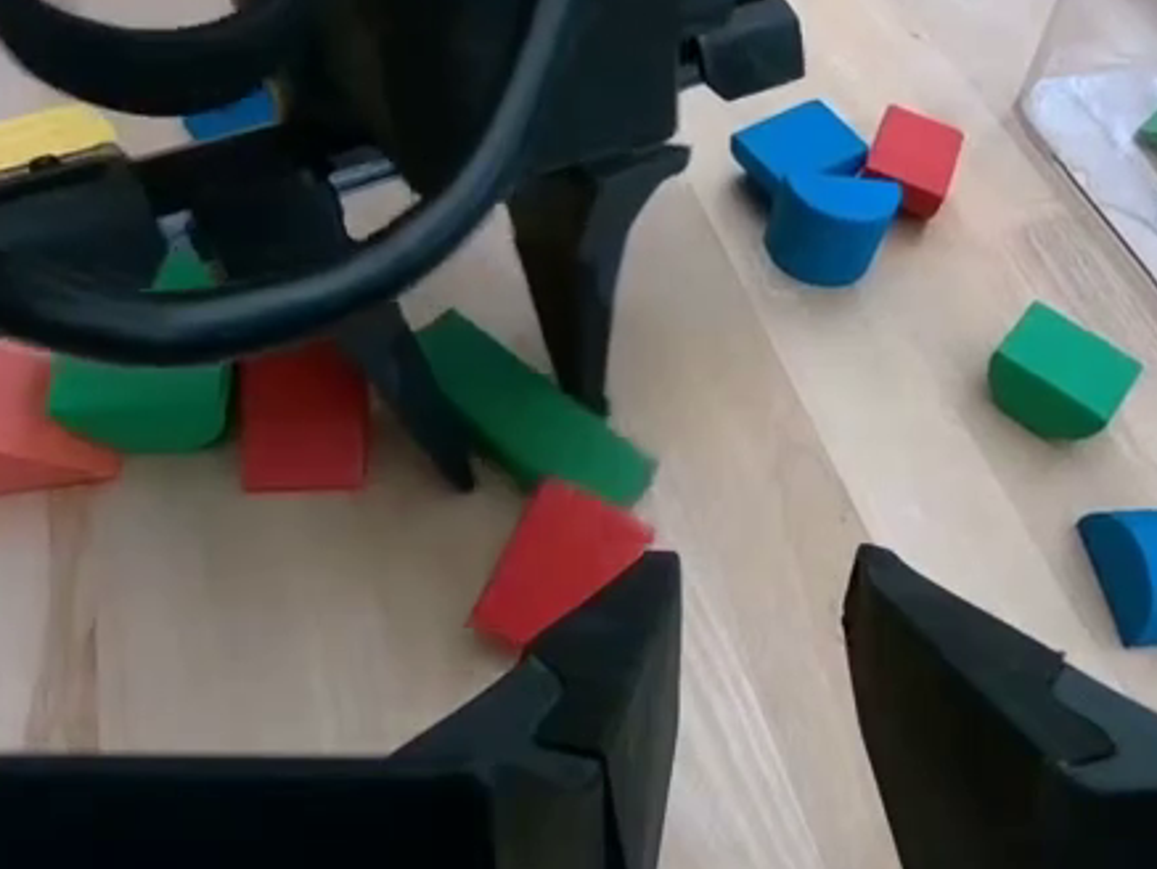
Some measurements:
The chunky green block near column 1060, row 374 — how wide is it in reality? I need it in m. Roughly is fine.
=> approx. 0.04 m
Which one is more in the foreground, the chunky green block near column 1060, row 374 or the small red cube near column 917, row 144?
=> the chunky green block
